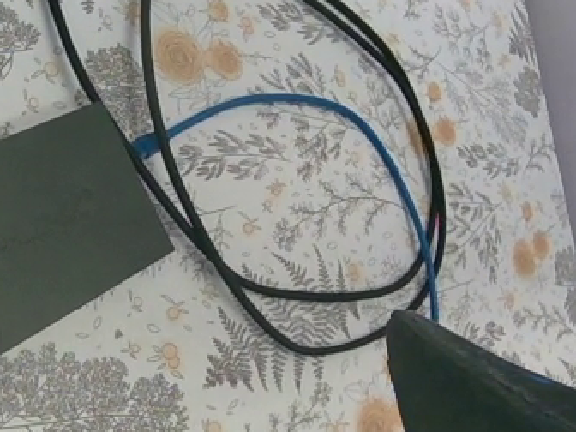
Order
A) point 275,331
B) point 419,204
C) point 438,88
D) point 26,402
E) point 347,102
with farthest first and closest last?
point 438,88 → point 419,204 → point 347,102 → point 275,331 → point 26,402

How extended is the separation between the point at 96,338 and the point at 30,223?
82 mm

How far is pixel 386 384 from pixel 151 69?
0.304 meters

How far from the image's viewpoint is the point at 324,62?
56.4cm

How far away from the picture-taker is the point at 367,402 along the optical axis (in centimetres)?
52.3

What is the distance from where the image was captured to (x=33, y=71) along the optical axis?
38.5 cm

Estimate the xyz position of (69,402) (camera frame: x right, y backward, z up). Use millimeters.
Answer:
(-123, -362, -105)

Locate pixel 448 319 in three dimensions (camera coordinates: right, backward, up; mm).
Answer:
(139, -611, -92)

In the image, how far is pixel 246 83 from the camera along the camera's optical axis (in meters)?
0.500

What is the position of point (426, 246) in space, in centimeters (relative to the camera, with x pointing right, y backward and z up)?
(11.6, -59.4, -2.6)

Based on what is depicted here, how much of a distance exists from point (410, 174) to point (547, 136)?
26.3 centimetres

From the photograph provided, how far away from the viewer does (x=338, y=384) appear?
506mm

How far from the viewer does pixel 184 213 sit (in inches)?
17.30

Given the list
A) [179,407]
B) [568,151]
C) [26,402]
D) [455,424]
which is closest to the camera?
[455,424]

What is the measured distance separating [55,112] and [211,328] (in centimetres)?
16.9

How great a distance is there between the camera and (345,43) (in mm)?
586

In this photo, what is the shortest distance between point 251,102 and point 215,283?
0.456ft

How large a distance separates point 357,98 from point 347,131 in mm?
35

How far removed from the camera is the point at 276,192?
0.500 metres

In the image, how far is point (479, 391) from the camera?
0.346 ft

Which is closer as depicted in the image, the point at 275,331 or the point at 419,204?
the point at 275,331

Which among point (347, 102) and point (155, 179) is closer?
point (155, 179)
